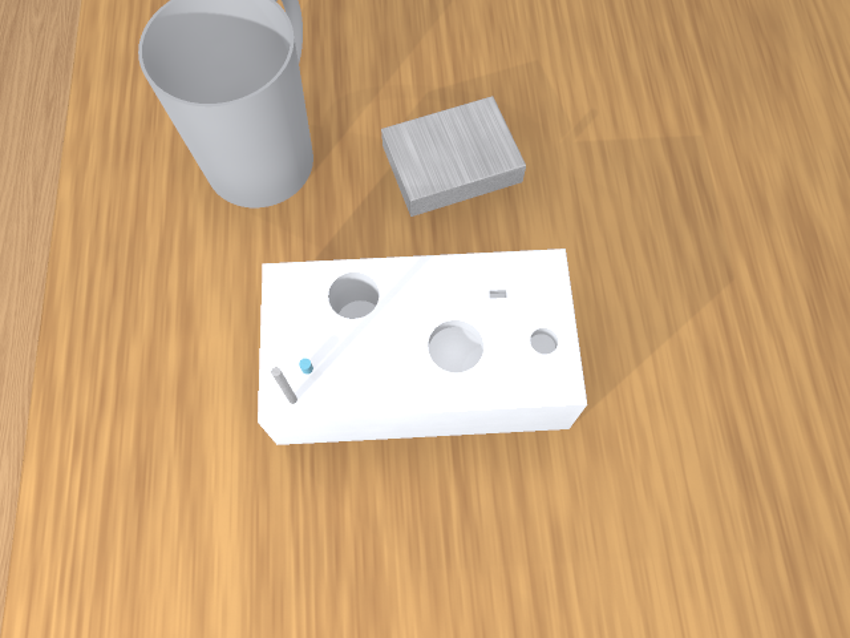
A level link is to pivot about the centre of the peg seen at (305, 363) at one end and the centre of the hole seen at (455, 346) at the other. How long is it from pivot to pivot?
Approximately 8.2 centimetres
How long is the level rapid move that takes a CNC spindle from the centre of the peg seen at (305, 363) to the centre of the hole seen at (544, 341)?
Approximately 13.0 centimetres
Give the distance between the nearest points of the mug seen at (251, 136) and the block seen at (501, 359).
Approximately 6.9 centimetres
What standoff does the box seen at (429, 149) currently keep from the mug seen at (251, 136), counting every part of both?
Approximately 4.8 centimetres
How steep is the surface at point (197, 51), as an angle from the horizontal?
Approximately 87°
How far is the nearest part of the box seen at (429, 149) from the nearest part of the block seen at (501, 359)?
Approximately 5.7 centimetres
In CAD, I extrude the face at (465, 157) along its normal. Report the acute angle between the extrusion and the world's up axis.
Approximately 0°
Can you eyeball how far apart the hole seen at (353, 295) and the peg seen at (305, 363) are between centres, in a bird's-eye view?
Approximately 4.9 centimetres
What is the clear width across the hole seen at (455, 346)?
Approximately 3.1 centimetres
